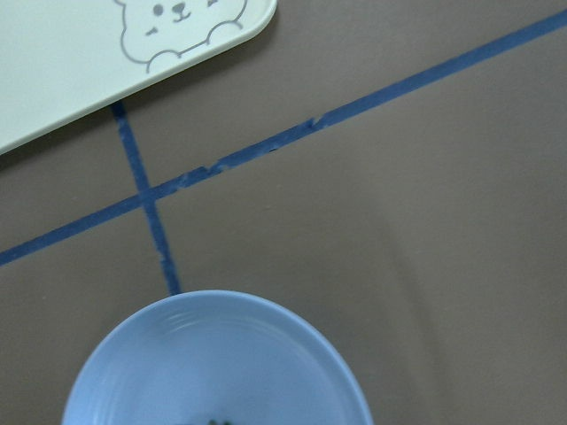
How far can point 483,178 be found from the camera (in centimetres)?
26.3

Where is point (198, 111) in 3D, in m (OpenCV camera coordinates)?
(-0.062, -0.073, 0.298)

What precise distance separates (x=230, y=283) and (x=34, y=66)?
0.235 meters

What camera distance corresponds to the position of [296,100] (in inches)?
11.33

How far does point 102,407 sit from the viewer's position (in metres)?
0.272

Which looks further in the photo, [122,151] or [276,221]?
[122,151]

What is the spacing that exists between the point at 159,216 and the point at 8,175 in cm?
13.1

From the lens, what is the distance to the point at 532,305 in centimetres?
25.0

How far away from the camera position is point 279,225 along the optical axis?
28.0 centimetres

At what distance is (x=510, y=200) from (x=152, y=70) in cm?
26.5

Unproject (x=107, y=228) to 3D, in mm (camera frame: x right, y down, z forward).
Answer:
(-129, 13, 300)

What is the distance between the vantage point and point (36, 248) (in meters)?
0.307

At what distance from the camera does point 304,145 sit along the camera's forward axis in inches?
11.16

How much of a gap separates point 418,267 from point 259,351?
11.7cm

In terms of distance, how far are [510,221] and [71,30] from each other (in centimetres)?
35.1

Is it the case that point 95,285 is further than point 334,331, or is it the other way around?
point 95,285

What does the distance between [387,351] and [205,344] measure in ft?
0.391

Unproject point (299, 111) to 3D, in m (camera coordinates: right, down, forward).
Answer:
(0.011, -0.070, 0.286)

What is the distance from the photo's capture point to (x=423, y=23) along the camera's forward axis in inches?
11.02

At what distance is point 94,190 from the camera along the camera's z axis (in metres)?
0.305

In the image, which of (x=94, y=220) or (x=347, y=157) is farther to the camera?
(x=94, y=220)
